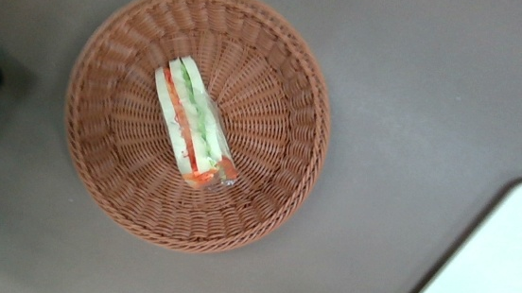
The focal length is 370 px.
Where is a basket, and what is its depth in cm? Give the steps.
Location: (106, 175)
Endpoints: (65, 119), (329, 119)
Span in the image = 329 - 65 = 264 px
Physical span ≈ 29.8 cm
Depth = focal length · physical span / span in the image = 370 · 29.8 / 264 = 41.8 cm
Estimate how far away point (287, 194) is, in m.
0.432
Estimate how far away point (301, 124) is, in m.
0.432
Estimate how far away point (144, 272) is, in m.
0.512
